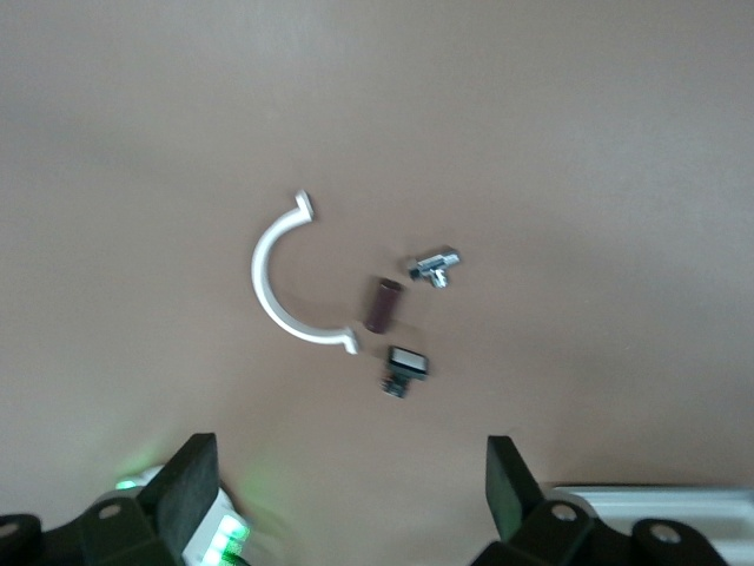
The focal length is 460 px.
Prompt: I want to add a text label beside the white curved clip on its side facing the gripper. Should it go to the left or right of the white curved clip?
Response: right

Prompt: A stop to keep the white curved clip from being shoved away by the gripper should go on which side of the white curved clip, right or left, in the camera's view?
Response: left

